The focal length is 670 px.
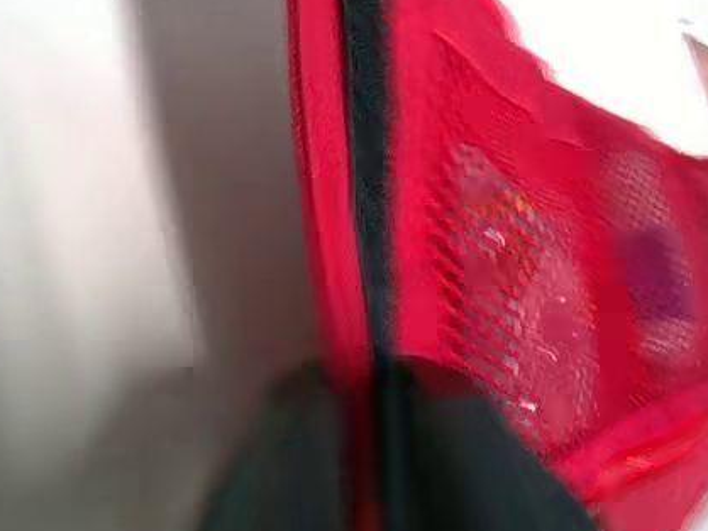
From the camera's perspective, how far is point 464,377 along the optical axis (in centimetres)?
8.5

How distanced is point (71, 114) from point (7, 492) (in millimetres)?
57

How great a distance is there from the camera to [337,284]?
0.309 feet

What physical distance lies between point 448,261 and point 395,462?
2.12 inches

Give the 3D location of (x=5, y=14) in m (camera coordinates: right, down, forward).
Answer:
(-0.052, -0.038, 0.098)

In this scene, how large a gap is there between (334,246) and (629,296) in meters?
0.124

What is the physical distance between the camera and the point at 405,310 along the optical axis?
0.114m

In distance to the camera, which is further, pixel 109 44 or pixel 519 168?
pixel 519 168

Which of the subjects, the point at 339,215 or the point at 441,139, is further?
the point at 441,139

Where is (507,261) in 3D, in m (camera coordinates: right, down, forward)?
(0.032, -0.001, 0.143)

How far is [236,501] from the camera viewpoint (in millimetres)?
66

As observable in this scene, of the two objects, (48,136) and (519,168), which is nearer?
(48,136)

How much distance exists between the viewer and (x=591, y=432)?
150 millimetres

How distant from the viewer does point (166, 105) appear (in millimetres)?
115

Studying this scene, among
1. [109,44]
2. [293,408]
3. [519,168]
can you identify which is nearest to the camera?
[293,408]

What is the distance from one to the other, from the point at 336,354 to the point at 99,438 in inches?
1.39

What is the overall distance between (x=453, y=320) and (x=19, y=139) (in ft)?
0.255

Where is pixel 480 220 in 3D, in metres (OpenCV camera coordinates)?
(0.025, -0.009, 0.139)

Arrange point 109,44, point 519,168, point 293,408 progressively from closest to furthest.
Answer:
point 293,408
point 109,44
point 519,168

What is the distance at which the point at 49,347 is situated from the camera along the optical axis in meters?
0.088

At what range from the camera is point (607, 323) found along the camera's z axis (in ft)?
0.574

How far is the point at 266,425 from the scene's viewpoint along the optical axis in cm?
7.7

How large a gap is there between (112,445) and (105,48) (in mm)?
65
